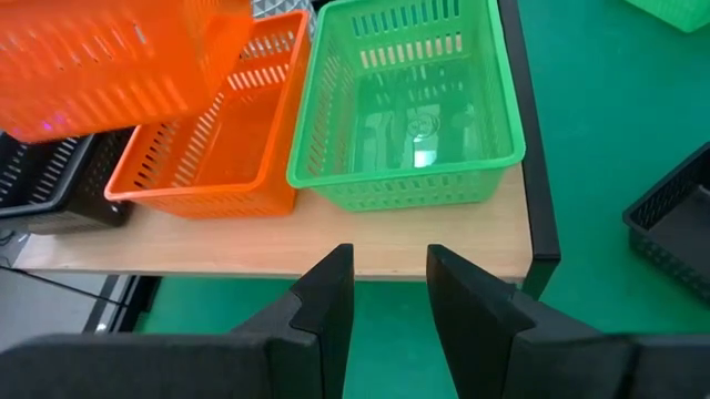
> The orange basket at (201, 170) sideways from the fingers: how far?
Left: 13.7cm
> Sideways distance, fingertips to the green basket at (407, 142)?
Right: 2.3cm
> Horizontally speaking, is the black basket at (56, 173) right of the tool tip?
No
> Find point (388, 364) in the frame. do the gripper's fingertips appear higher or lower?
Higher
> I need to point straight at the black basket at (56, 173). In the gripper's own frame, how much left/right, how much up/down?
Left: 28.1cm, down: 2.9cm
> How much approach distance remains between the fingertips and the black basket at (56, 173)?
21.0cm
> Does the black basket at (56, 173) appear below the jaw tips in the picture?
No
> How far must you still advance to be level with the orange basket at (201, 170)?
18.3cm
